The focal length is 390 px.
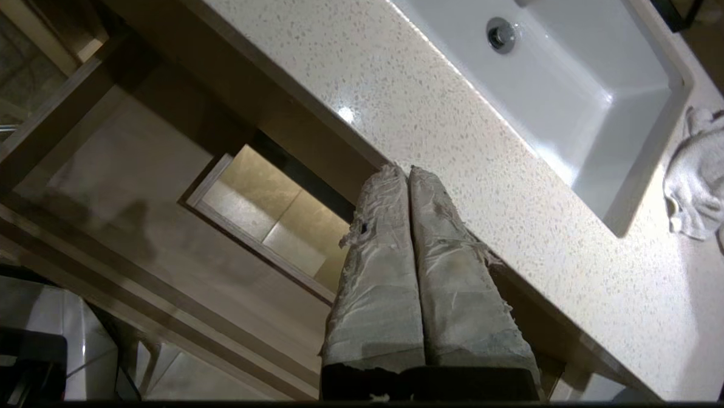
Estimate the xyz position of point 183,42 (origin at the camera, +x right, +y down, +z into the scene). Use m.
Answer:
(-0.213, -0.193, 0.473)

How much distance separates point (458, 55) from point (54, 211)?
2.410 ft

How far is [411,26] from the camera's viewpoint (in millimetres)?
370

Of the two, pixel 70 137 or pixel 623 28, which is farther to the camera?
pixel 70 137

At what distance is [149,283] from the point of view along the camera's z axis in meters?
0.721

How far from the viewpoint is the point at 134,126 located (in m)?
0.743

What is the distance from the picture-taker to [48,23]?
639 mm

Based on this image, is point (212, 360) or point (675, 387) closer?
point (675, 387)

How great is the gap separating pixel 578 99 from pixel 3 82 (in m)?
1.152

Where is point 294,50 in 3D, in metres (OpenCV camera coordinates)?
(-0.056, -0.128, 0.329)

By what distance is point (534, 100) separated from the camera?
2.020 ft

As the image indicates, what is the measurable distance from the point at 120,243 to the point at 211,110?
0.996 ft

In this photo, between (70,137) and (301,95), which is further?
(70,137)

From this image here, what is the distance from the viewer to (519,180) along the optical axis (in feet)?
1.351

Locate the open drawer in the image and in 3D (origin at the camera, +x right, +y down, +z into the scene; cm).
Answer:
(122,184), at (-44.2, -3.6, 73.6)

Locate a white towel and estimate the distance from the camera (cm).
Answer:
[717, 172], 49.4 cm

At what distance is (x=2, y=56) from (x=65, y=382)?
0.693 meters

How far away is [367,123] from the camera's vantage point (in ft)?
1.148

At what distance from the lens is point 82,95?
26.14 inches
